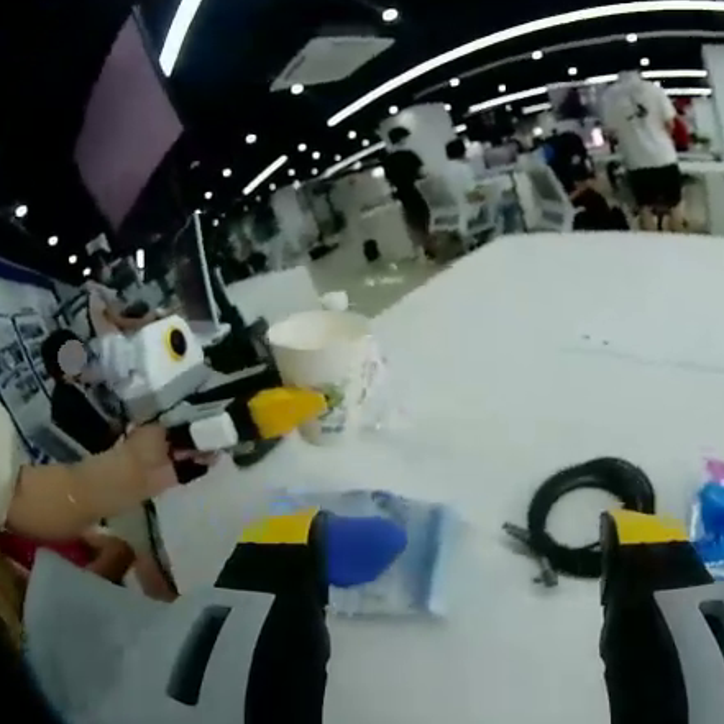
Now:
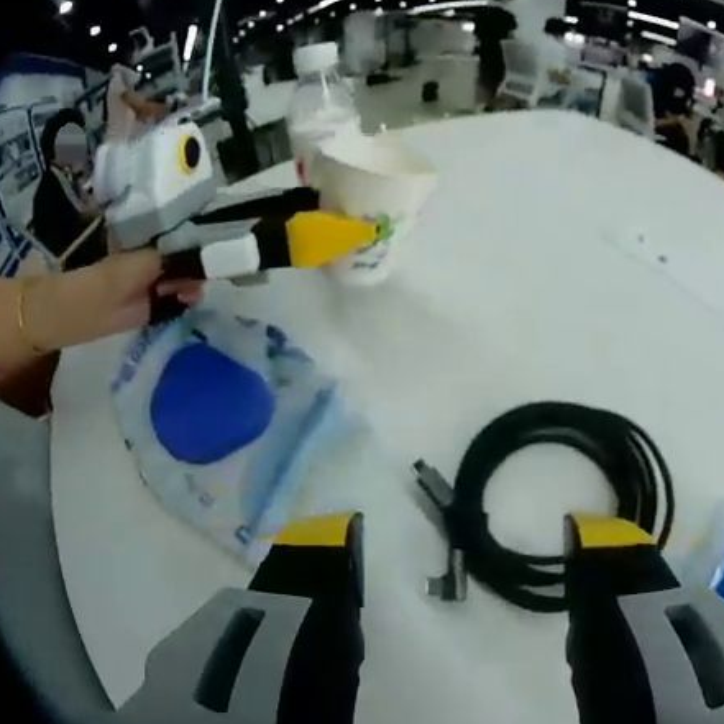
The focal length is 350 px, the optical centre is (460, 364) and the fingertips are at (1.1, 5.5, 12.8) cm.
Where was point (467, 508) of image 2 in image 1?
[540, 534]
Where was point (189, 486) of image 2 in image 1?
[365, 595]
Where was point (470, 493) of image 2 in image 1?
[538, 529]
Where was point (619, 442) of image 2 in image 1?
[614, 472]
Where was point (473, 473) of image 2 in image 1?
[537, 519]
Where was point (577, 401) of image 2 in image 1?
[582, 461]
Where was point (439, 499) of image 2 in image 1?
[523, 538]
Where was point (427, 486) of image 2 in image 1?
[514, 534]
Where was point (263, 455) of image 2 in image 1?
[410, 558]
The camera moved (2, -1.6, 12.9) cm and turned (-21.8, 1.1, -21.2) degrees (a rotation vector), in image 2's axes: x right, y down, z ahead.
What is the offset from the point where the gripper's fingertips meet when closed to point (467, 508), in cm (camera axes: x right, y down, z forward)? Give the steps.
In image 1: (540, 534)
Lens distortion: too large to triangulate
Depth ≈ 13.9 cm
Right of the camera ≈ 0.3 cm
Down from the camera ≈ 6.1 cm
Offset = (right, down, depth) − fingertips = (0.3, 6.1, 13.9) − (1.1, 5.5, 12.8) = (-0.8, 0.6, 1.1) cm
Between the fingers? maybe
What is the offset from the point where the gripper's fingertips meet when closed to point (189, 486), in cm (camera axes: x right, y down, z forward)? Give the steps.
In image 1: (365, 595)
Lens distortion: too large to triangulate
Depth ≈ 13.6 cm
Right of the camera ≈ -14.4 cm
Down from the camera ≈ 6.6 cm
Offset = (right, down, depth) − fingertips = (-14.4, 6.6, 13.6) − (1.1, 5.5, 12.8) = (-15.5, 1.1, 0.8) cm
Between the fingers? no
